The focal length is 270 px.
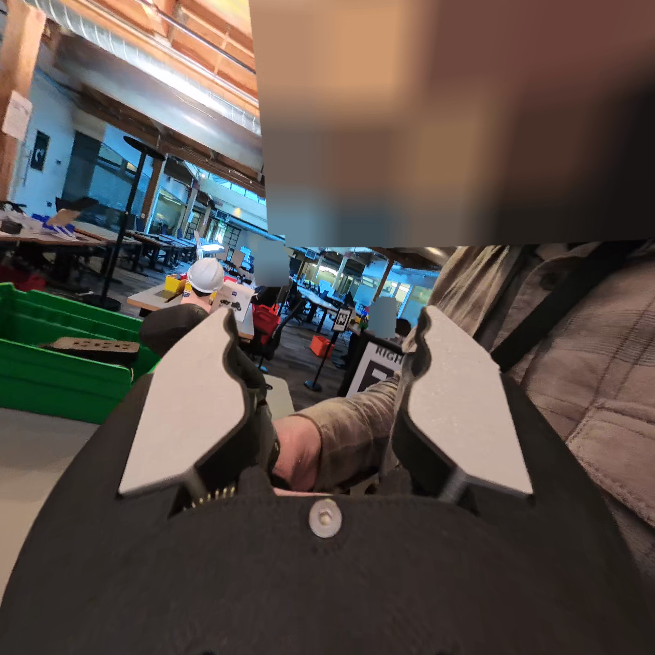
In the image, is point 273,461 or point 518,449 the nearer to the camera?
point 518,449

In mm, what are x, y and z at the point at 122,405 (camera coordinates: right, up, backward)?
(-56, -21, -75)

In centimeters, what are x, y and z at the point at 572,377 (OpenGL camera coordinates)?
(12.8, -2.6, -14.4)

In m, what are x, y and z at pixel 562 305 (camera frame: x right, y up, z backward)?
(0.144, 0.014, -0.169)

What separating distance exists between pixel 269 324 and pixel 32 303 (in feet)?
6.886

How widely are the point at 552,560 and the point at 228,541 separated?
0.055 metres

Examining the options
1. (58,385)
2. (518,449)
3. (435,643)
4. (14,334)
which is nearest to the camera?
(435,643)

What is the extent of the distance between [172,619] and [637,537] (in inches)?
5.98

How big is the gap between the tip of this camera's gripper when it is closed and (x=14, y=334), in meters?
0.682

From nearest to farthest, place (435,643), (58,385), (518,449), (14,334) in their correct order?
(435,643) < (518,449) < (58,385) < (14,334)

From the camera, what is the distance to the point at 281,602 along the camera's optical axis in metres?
0.040

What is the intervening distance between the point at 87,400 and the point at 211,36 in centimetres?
451.1

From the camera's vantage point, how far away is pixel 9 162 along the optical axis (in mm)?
3065

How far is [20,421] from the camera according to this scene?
14.12 inches

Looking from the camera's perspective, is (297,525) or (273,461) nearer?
(297,525)

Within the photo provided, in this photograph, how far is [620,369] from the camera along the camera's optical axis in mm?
127

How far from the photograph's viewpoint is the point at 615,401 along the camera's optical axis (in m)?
0.122

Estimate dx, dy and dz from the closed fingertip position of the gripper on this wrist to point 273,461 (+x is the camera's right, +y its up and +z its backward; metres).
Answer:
(-0.033, -0.093, -0.026)

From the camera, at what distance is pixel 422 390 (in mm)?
79

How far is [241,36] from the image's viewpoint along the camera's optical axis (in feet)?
10.125

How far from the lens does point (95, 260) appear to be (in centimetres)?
417.1

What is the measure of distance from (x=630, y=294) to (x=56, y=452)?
0.552 meters

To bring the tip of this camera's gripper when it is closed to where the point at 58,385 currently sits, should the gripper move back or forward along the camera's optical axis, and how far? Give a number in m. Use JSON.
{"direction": "forward", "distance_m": 0.228}

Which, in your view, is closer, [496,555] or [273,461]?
[496,555]

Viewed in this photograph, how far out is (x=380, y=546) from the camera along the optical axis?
0.150 feet

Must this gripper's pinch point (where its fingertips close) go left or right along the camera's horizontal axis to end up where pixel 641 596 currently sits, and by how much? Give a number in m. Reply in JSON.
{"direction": "right", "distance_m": 0.049}

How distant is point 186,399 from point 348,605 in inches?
2.33
